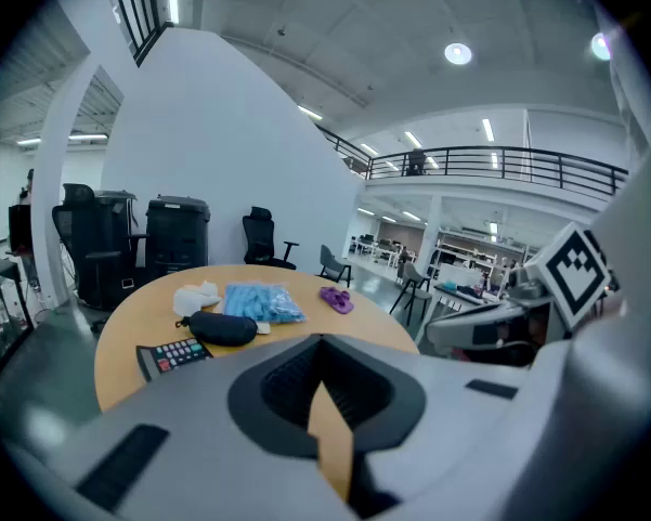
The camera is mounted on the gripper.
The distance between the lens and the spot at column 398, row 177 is 12.0 feet.
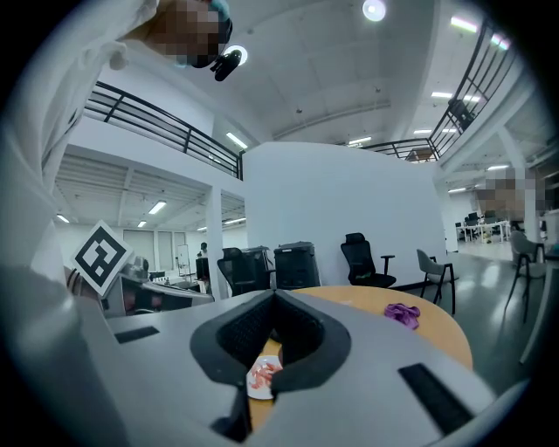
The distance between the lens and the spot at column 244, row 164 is 10.3 feet.
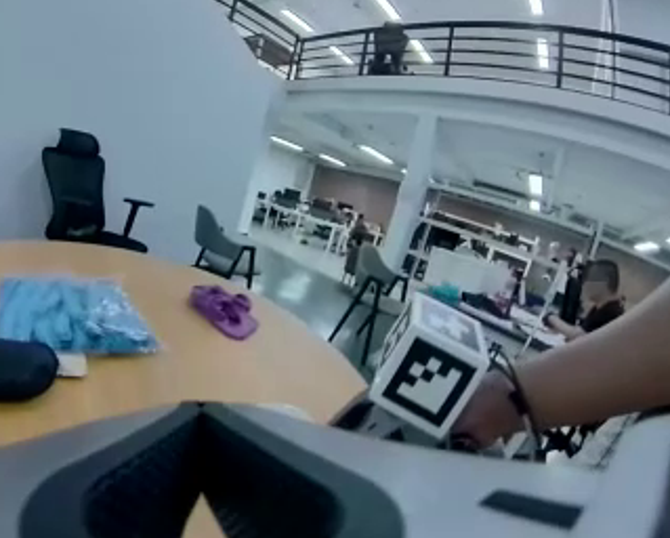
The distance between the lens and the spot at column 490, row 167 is 15.1 feet.
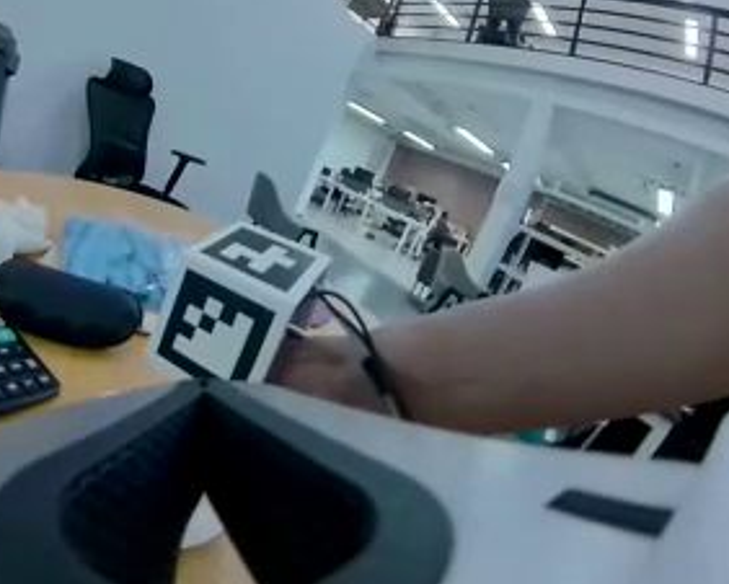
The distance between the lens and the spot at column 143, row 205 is 2.6 feet.
